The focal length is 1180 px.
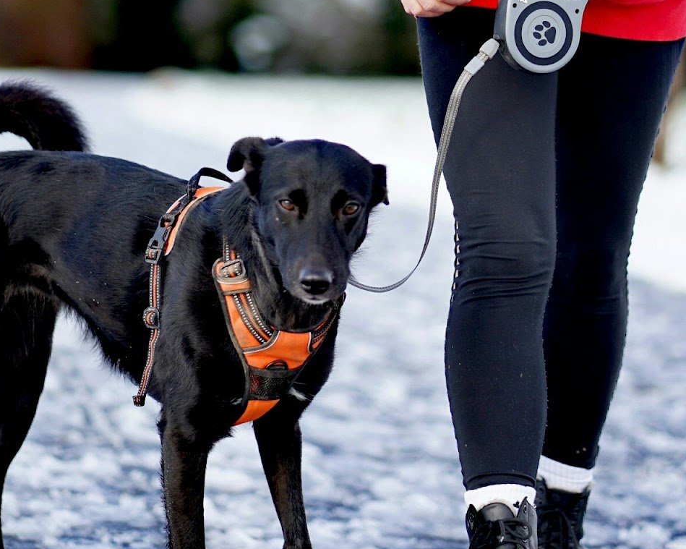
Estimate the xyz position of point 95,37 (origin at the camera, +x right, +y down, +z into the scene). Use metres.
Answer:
(-9.26, -8.86, 43.73)

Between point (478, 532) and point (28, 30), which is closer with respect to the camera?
point (478, 532)

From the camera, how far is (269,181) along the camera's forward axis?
264 cm

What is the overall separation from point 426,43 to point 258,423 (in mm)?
952

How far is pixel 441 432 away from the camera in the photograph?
447cm

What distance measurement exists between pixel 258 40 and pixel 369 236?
1682 inches

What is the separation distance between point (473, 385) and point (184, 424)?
0.64 m

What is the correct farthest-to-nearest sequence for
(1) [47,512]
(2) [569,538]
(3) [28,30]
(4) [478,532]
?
(3) [28,30] → (1) [47,512] → (2) [569,538] → (4) [478,532]

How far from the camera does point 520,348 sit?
2353 mm

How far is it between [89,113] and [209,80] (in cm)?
1730

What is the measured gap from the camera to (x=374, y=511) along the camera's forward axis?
3.59 metres

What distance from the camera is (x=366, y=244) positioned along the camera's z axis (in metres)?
3.12

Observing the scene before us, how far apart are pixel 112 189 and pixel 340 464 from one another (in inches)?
59.4

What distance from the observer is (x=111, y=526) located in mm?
3291

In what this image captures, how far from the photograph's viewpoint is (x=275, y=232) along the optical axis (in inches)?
102

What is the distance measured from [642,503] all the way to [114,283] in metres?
1.92

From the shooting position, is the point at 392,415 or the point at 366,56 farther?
the point at 366,56

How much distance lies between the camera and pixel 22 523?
10.7 ft

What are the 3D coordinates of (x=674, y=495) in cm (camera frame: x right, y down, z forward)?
(107, 71, 386)

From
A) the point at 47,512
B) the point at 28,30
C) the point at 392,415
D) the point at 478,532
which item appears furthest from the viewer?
the point at 28,30

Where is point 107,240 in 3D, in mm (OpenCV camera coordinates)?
(-570, -82, 2832)

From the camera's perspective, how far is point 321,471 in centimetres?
391

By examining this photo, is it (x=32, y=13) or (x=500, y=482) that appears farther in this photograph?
(x=32, y=13)
